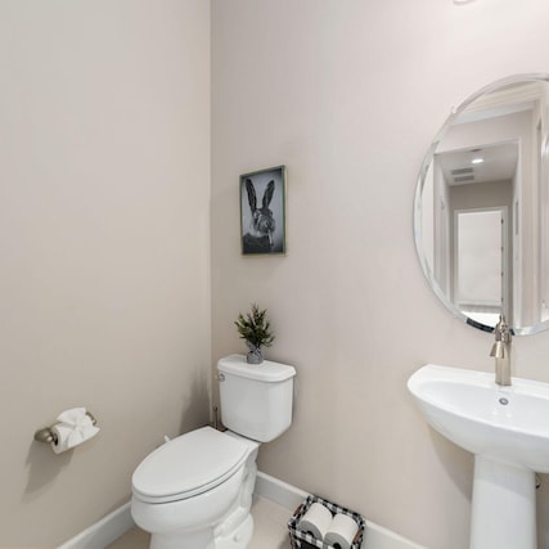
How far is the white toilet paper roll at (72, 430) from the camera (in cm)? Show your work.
Opposite edges: (51, 445), (95, 421)
Actual span ≈ 19.0 cm
Apparent span = √((95 − 51)² + (445 − 421)²) = 50 px
Focal length ≈ 320 px
Distance = focal length × actual span / apparent span = 320 × 19.0 / 50 = 121.6 cm
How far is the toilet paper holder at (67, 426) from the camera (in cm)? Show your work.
Opposite edges: (41, 443), (91, 413)
Actual span ≈ 21.3 cm
Apparent span = √((91 − 41)² + (443 − 413)²) = 58 px
Distance = focal length × actual span / apparent span = 320 × 21.3 / 58 = 117.5 cm
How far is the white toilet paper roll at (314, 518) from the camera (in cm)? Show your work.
Opposite edges: (319, 502), (304, 532)
Actual span ≈ 13.6 cm
Apparent span = √((319 − 304)² + (532 − 502)²) = 34 px
Distance = focal length × actual span / apparent span = 320 × 13.6 / 34 = 128.0 cm
